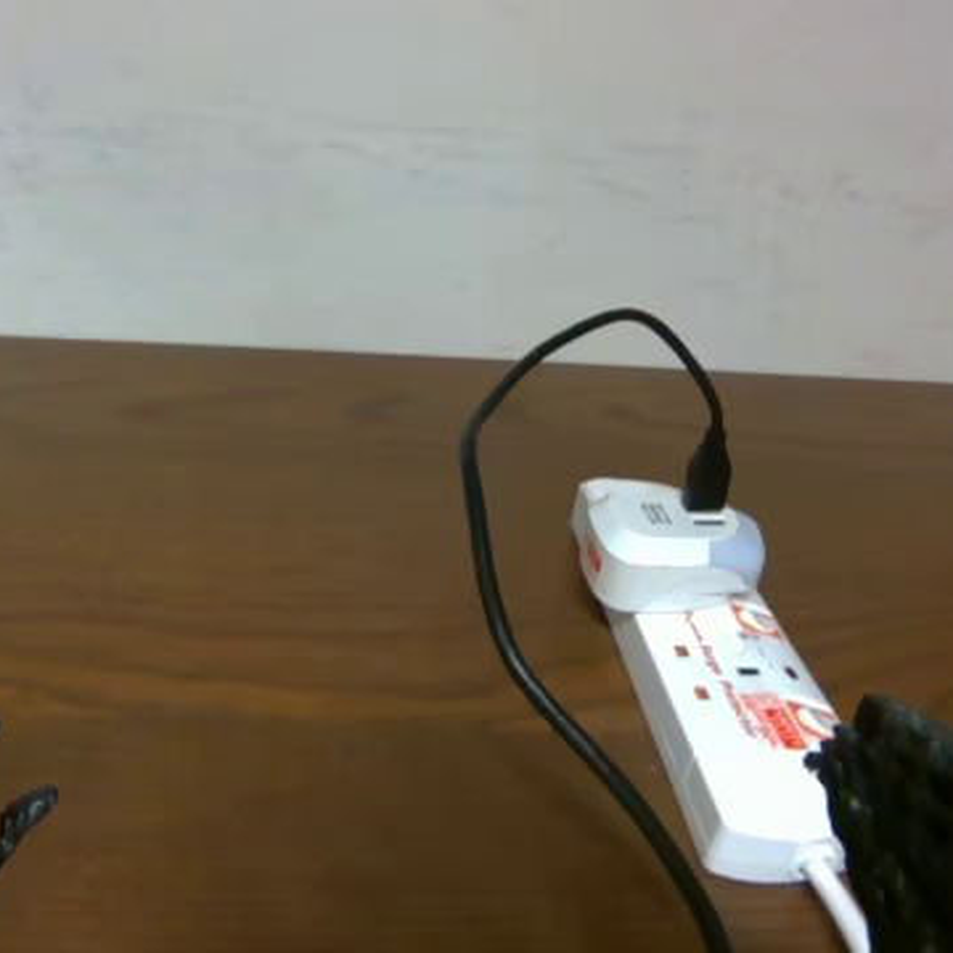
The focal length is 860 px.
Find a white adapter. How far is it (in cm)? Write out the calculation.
Pixel: (742, 716)
Edges: (643, 482), (804, 877)
Span in the image = sqrt((804 - 643)**2 + (877 - 482)**2) = 427 px
True span ~ 15.9 cm
Depth = focal length * true span / span in the image = 860 * 15.9 / 427 = 32.0 cm
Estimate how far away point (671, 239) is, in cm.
59.6
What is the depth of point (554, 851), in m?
0.284
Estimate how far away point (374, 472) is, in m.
0.488
